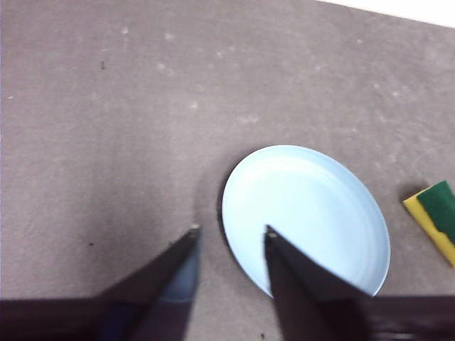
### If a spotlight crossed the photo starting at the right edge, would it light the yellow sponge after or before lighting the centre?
Before.

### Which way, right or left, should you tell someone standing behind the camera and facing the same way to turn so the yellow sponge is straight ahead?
Right.

